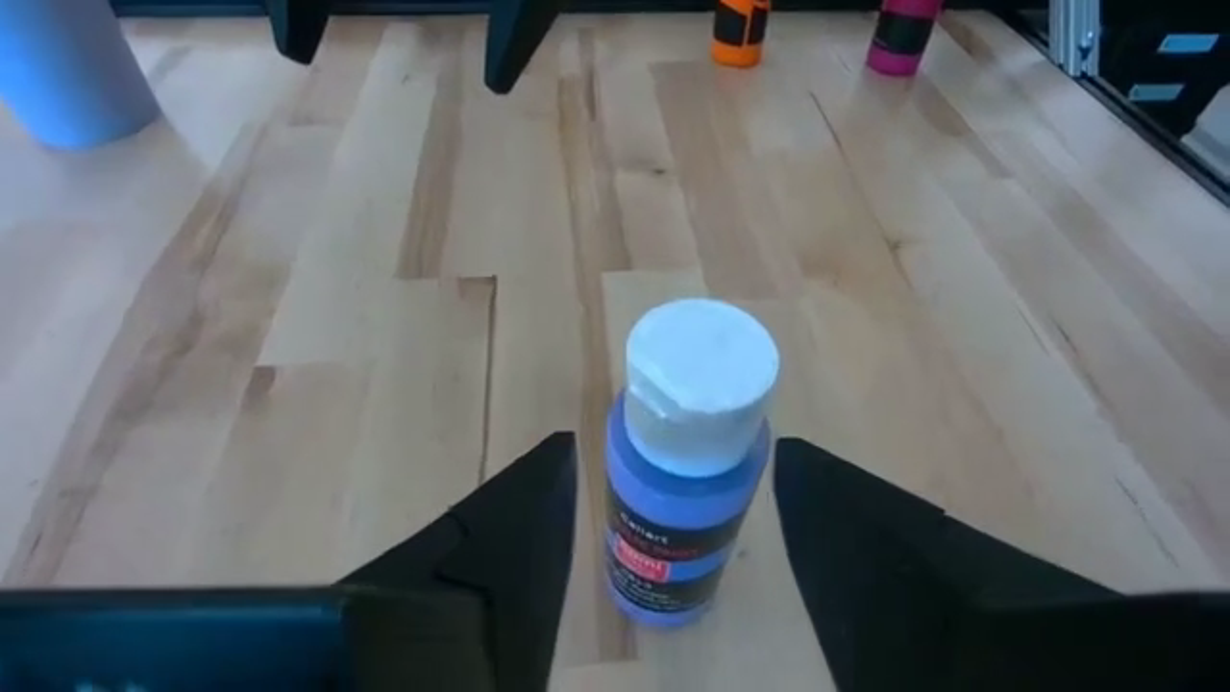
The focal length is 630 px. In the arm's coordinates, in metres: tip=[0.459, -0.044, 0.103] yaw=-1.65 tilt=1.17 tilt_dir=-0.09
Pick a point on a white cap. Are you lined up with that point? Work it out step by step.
White cap: pixel (702, 348)
Where the gripper would land if lowered vertically: (678, 460)
Error right in the picture ≈ 0.003 m
Error up in the picture ≈ 0.012 m
Picture right, in the arm's axes = (cos(yaw), sin(yaw)) = (cos(-1.65), sin(-1.65)) = (-0.079, -0.997)
Picture up, in the arm's axes = (-sin(yaw), cos(yaw)) = (0.997, -0.079)
Move = error right · picture right + error up · picture up = 0.003 · (-0.079, -0.997) + 0.012 · (0.997, -0.079) = (0.012, -0.004) m
Goal = tip + move = (0.459, -0.044) + (0.012, -0.004) = (0.471, -0.048) m
Distance to move = √(0.012² + (-0.004)²) = 0.013 m
Lined up (within 0.02 m)? 0.013 < 0.02, so yes
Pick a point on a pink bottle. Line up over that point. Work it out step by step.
Pink bottle: pixel (898, 45)
Where the gripper would land if lowered vertically: (678, 460)
Error right in the picture ≈ 0.163 m
Error up in the picture ≈ 0.347 m
Picture right, in the arm's axes = (cos(yaw), sin(yaw)) = (cos(-1.65), sin(-1.65)) = (-0.079, -0.997)
Picture up, in the arm's axes = (-sin(yaw), cos(yaw)) = (0.997, -0.079)
Move = error right · picture right + error up · picture up = 0.163 · (-0.079, -0.997) + 0.347 · (0.997, -0.079) = (0.333, -0.190) m
Goal = tip + move = (0.459, -0.044) + (0.333, -0.190) = (0.792, -0.234) m
Distance to move = √(0.333² + (-0.190)²) = 0.383 m
Lined up before moving (within 0.02 m)? 0.383 ≥ 0.02, so no
